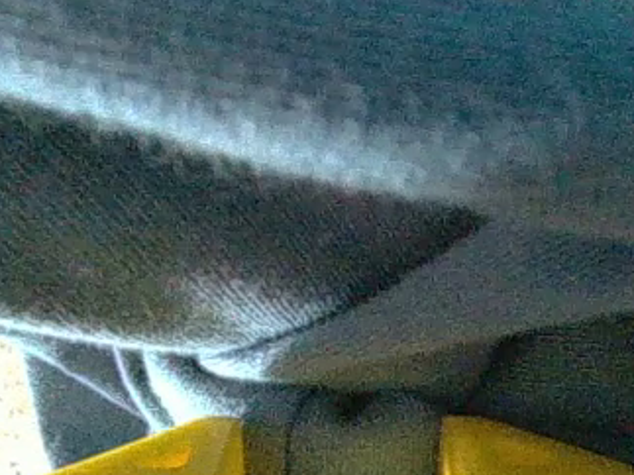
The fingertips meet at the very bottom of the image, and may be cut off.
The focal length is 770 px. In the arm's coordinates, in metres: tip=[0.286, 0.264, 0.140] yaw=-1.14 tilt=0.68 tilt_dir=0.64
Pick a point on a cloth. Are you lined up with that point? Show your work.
Cloth: at (332, 114)
Going straight down, the gripper lands at: (340, 456)
Error right in the picture ≈ 0.007 m
Error up in the picture ≈ 0.030 m
Picture right, in the arm's axes = (cos(yaw), sin(yaw)) = (cos(-1.14), sin(-1.14)) = (0.418, -0.909)
Picture up, in the arm's axes = (-sin(yaw), cos(yaw)) = (0.909, 0.418)
Move = error right × picture right + error up × picture up = 0.007 × (0.418, -0.909) + 0.030 × (0.909, 0.418) = (0.030, 0.006) m
Goal = tip + move = (0.286, 0.264) + (0.030, 0.006) = (0.316, 0.270) m
Length of the move = √(0.030² + 0.006²) = 0.031 m
Lined up (within 0.02 m)? 0.031 ≥ 0.02, so no
